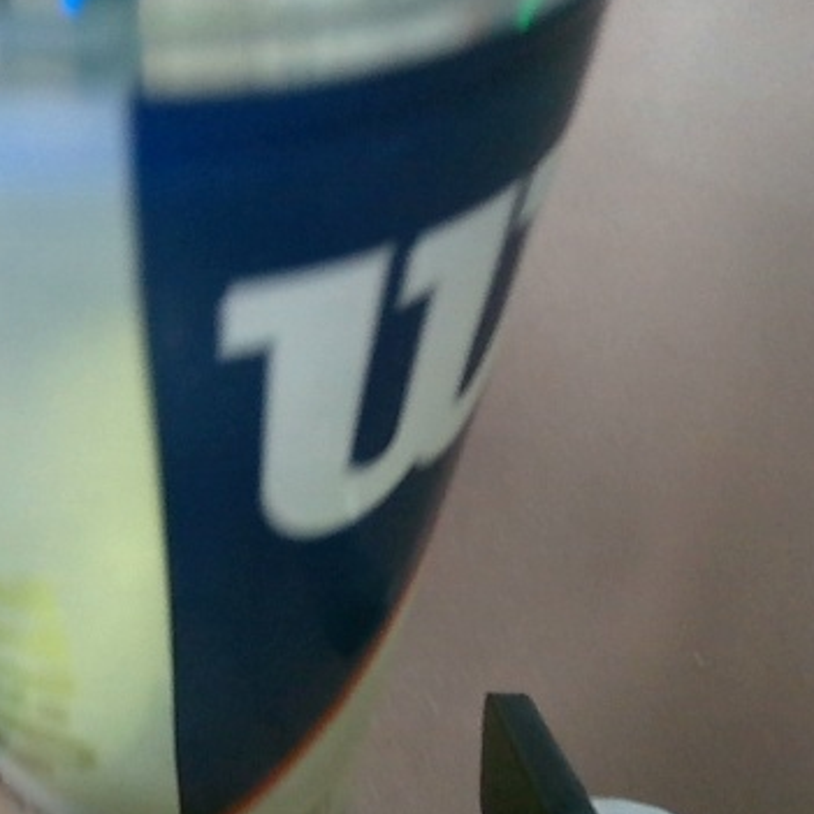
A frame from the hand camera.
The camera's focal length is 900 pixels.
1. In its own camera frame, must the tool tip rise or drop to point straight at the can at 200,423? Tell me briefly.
The answer is up.
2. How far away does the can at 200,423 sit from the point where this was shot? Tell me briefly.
The can at 200,423 sits about 8.7 cm away.
